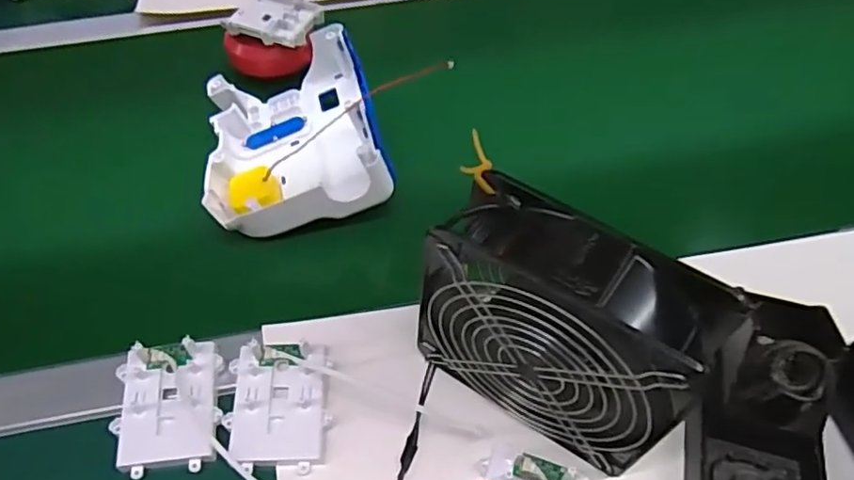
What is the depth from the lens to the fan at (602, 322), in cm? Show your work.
Edge pixels: (426, 235), (698, 393)
Actual size parallel to the image plane ≈ 18.0 cm
Size in the image = √((698 - 426)² + (393 - 235)²) = 315 px
Focal length ≈ 620 px
Distance = focal length × actual size / size in the image = 620 × 18.0 / 315 = 35.4 cm
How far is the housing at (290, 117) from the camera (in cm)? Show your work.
Edge pixels: (201, 200), (383, 145)
Actual size parallel to the image plane ≈ 16.3 cm
Size in the image = √((383 - 201)² + (200 - 145)²) = 190 px
Distance = focal length × actual size / size in the image = 620 × 16.3 / 190 = 53.2 cm
